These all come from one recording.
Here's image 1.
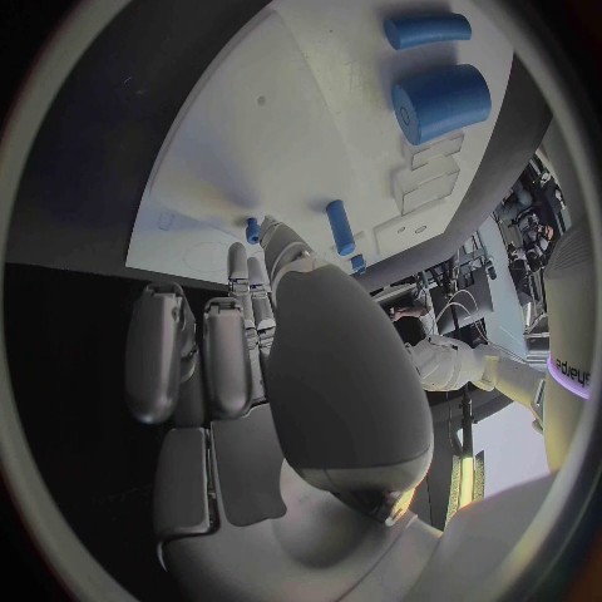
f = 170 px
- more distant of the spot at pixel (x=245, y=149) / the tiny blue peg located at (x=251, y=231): The tiny blue peg located at (x=251, y=231)
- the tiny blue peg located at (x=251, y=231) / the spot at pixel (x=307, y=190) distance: 2.1 inches
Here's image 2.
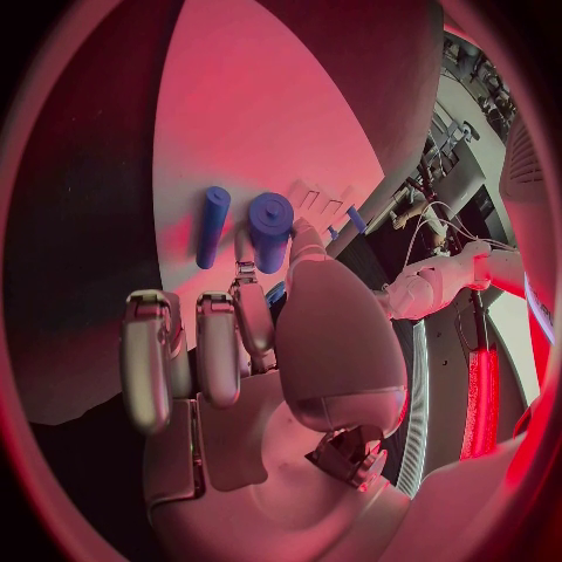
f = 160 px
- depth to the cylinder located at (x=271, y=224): 4.5 inches
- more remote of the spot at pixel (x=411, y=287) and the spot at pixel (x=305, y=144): The spot at pixel (x=411, y=287)
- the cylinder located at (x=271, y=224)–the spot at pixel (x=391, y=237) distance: 108.6 inches
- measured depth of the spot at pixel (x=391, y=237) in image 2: 82.8 inches
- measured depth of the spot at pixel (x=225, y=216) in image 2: 3.4 inches
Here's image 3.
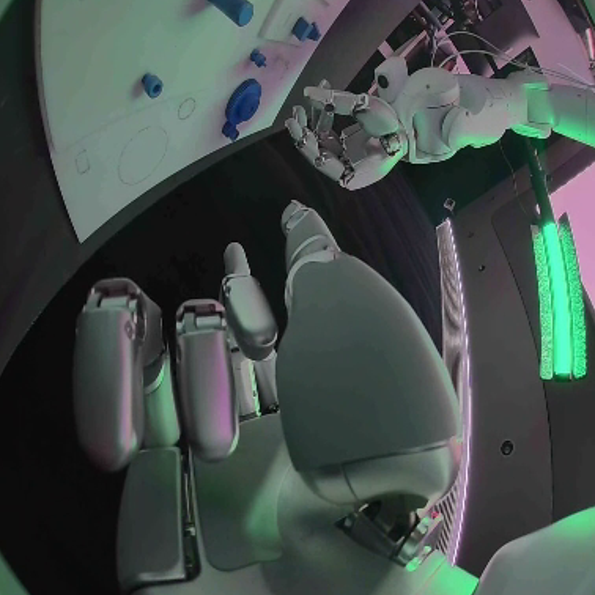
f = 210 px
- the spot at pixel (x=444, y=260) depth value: 97.4 inches
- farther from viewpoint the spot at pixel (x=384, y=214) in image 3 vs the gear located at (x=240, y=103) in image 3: The spot at pixel (x=384, y=214) in image 3
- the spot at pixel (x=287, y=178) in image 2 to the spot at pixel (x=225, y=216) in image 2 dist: 2.4 inches
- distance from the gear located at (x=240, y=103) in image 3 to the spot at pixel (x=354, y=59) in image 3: 18.5 inches
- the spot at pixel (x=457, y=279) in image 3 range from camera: 88.9 inches
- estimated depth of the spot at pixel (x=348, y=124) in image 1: 3.5 inches
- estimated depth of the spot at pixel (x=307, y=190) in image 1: 5.0 inches
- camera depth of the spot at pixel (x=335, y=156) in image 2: 5.1 inches
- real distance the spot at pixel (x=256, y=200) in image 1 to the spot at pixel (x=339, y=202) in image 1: 2.8 inches
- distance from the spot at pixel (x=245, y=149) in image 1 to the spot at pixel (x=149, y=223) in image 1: 4.3 inches
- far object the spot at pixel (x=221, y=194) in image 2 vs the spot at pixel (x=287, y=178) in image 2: The spot at pixel (x=287, y=178) in image 2
